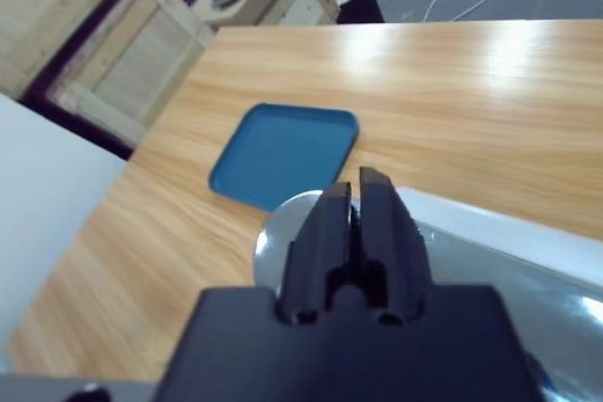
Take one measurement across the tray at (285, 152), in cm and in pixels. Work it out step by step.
True span ≈ 15.0 cm
Opposite edges: (259, 207), (306, 107)
Apparent span = √((306 − 259)² + (207 − 107)²) = 110 px
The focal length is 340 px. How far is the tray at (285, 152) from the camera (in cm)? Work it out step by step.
Distance from the camera = focal length × true span ÷ apparent span = 340 × 15.0 ÷ 110 = 46.4 cm
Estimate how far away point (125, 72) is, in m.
0.85
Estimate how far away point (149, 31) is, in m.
0.87
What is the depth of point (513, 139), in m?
0.32
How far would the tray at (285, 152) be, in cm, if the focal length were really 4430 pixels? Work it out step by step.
Distance from the camera = focal length × true span ÷ apparent span = 4430 × 15.0 ÷ 110 = 604.1 cm
